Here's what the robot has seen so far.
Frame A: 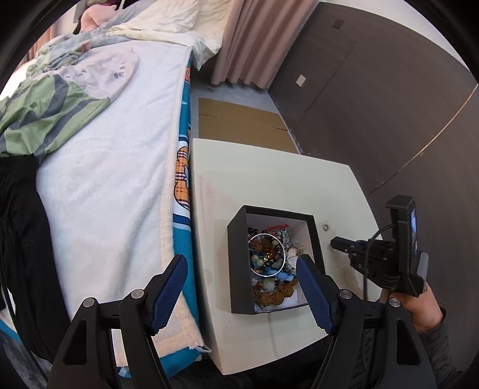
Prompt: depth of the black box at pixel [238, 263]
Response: 19.5 cm

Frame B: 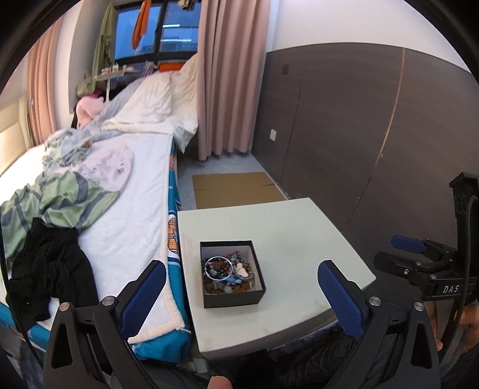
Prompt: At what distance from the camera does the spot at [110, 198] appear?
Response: 47.3 cm

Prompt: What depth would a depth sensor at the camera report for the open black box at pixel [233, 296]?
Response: 27.6 cm

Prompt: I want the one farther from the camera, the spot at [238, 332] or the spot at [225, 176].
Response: the spot at [225, 176]

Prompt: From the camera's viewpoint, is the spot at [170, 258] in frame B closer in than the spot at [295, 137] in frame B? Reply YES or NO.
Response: YES

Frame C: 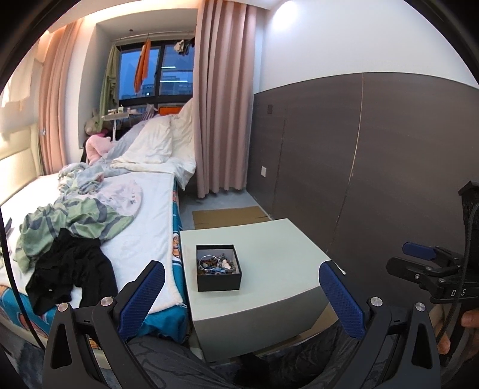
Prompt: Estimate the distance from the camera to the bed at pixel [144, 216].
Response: 70.1 cm

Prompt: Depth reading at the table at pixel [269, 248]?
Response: 58.8 cm

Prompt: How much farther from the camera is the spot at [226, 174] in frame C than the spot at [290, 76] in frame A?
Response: 78.5 cm

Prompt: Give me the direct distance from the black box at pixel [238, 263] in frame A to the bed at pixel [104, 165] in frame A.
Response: 23.9 cm

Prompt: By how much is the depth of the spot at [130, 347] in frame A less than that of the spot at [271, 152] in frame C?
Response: 156.6 cm

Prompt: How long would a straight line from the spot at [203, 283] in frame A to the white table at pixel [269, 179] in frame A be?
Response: 21.0 cm

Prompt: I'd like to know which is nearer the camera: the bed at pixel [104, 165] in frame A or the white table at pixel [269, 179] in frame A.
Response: the bed

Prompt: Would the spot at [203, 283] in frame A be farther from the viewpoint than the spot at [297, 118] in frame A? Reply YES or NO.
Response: NO

